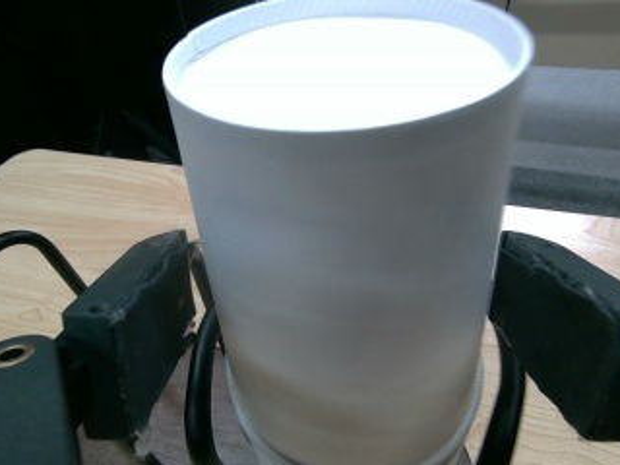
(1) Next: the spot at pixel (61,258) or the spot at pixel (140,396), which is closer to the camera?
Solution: the spot at pixel (140,396)
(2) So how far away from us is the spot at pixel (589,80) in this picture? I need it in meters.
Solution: 1.83 meters
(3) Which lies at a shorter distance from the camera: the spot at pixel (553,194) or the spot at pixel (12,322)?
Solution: the spot at pixel (12,322)
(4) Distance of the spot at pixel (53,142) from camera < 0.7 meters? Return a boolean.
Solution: false
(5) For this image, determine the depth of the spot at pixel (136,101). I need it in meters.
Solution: 1.38 meters
